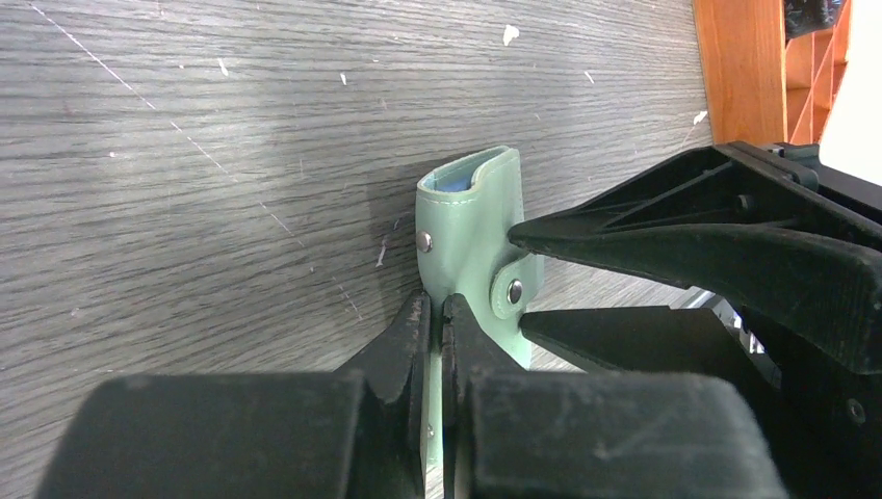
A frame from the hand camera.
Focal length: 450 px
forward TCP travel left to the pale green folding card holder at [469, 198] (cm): 1.8
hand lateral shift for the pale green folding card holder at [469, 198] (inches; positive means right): 0.4
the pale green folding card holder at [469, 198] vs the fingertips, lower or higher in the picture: higher
